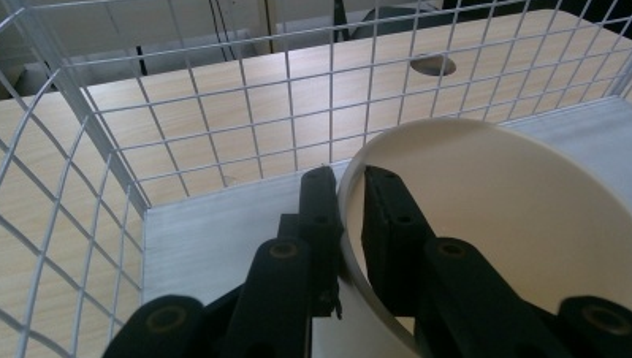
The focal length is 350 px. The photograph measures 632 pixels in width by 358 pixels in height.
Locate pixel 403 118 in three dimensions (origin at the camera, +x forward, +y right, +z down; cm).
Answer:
(30.1, 7.7, -5.4)

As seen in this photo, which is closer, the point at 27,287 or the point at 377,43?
the point at 27,287

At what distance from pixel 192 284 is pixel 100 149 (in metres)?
0.086

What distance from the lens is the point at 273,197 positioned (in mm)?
224

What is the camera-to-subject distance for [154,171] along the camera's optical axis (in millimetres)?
267

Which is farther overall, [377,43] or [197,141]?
[377,43]

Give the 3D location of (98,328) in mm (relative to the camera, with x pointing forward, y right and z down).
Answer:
(184, -117, 81)

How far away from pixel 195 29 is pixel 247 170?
4.162 ft

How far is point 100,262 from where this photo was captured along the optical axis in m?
0.212

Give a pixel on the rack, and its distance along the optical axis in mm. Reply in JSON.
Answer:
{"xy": [98, 127], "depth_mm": 179}

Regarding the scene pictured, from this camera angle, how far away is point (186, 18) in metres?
1.284

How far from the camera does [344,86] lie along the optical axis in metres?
0.341

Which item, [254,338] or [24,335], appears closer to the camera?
[254,338]

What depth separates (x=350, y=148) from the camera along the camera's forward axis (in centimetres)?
27.1

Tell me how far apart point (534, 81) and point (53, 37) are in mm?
383

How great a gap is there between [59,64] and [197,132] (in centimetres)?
14.8

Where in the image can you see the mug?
(517, 222)

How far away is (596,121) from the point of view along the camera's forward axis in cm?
26.9

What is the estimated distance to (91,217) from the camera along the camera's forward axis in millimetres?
236
